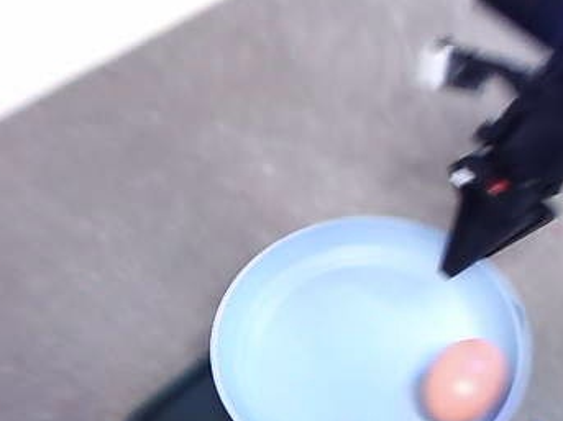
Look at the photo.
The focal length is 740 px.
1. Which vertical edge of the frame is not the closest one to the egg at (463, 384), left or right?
left
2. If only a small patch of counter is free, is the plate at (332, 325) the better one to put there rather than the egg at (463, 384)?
no
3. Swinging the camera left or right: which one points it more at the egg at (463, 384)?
right
